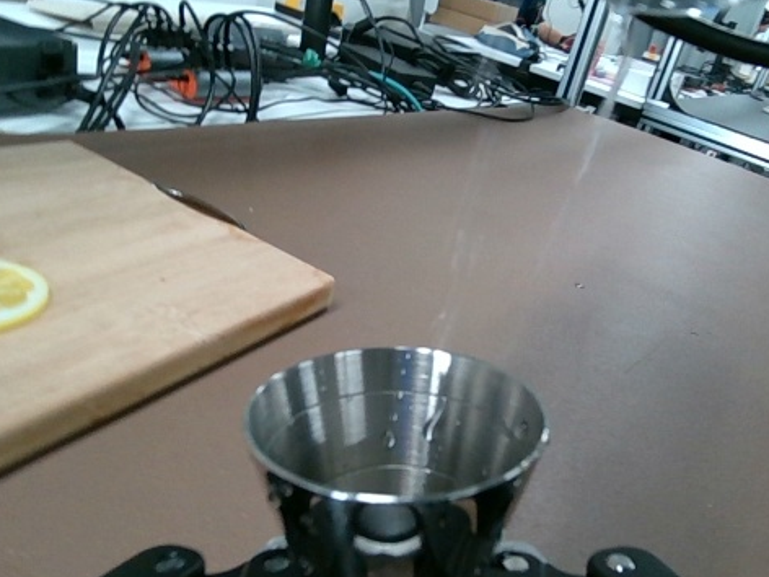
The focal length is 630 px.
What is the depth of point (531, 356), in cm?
37.6
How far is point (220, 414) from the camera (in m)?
0.266
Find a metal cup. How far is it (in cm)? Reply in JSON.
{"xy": [396, 455], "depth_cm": 11.5}
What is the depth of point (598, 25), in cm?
123.2
